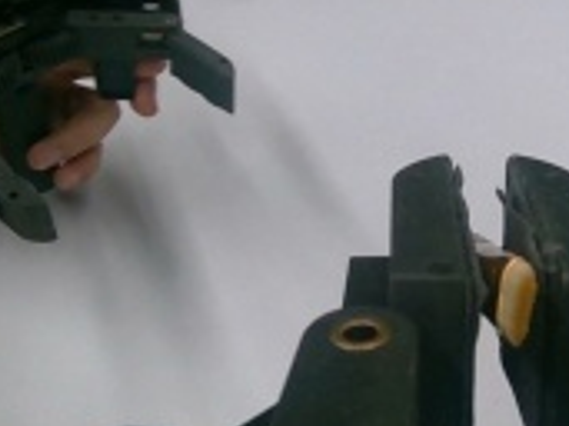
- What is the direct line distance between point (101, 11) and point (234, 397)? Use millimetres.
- 182 millimetres
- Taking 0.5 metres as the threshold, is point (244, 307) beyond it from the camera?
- no
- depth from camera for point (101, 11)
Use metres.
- 0.338 metres
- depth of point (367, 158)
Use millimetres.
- 413 millimetres
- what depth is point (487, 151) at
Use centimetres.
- 39.8 centimetres
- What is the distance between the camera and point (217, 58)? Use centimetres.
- 32.6 centimetres
